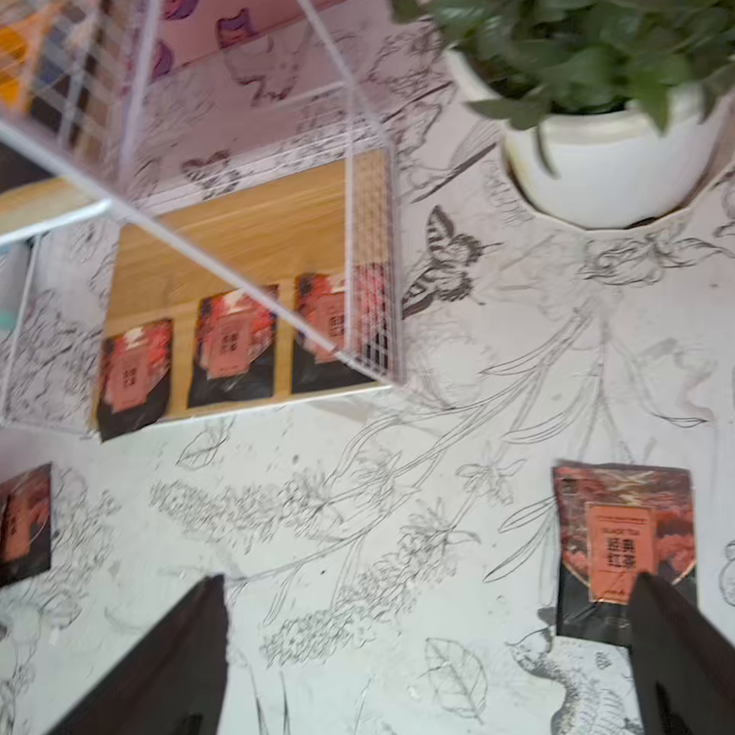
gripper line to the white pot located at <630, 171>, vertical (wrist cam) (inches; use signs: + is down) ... -1
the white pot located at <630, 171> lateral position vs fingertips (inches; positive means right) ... 4
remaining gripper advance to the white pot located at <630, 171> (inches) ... 9
